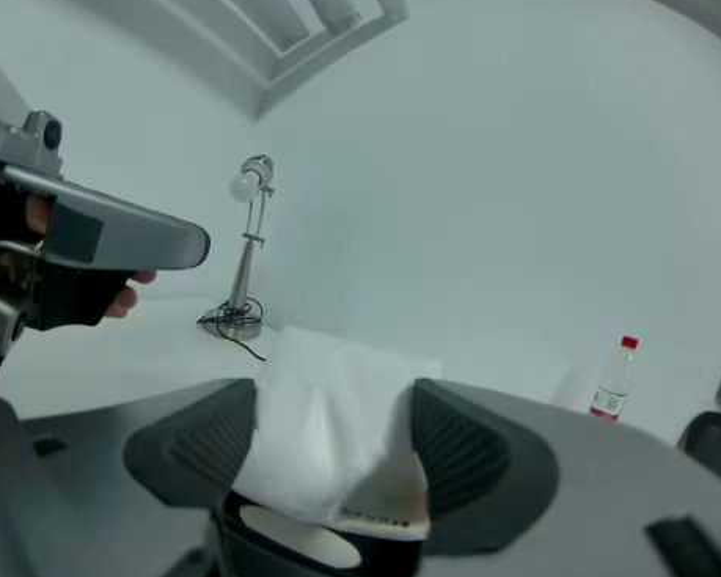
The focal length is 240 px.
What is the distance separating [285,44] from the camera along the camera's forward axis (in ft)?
2.211

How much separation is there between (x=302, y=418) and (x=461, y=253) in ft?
1.659

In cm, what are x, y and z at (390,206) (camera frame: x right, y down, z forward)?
(7.6, -19.9, 56.1)

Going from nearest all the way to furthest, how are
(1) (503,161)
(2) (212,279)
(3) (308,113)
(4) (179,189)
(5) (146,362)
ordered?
(5) (146,362) → (1) (503,161) → (4) (179,189) → (3) (308,113) → (2) (212,279)

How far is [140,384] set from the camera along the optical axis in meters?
0.256

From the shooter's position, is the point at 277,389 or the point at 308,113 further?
the point at 308,113

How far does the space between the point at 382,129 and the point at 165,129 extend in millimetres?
624

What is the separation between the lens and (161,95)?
1.268 feet

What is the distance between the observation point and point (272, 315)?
2.218 feet

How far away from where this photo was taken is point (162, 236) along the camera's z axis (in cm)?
8.1

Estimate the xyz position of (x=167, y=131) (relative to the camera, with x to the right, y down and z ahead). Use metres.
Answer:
(-0.540, -0.442, 0.449)

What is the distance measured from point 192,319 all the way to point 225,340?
5.54 inches

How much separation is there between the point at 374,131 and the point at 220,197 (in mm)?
553

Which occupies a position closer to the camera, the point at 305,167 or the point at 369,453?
the point at 369,453

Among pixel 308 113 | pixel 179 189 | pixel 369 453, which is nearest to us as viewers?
pixel 369 453

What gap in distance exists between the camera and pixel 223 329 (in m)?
0.497

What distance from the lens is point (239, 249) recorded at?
82.9 centimetres

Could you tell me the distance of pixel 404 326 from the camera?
21.88 inches

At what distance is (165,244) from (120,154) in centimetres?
65.9

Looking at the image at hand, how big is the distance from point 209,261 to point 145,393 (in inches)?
22.73

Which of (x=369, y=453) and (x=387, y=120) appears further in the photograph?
(x=387, y=120)

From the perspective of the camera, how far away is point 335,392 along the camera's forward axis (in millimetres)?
99

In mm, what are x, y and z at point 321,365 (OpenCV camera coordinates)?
(-17, 35, 104)
